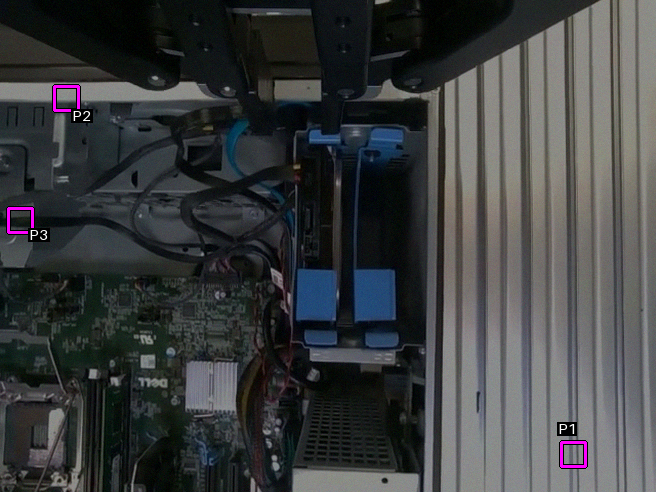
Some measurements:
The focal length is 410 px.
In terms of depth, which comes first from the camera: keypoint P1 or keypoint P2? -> keypoint P2
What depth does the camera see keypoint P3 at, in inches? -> approx. 10.6 inches
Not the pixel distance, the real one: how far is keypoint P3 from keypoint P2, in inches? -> approx. 4.5 inches
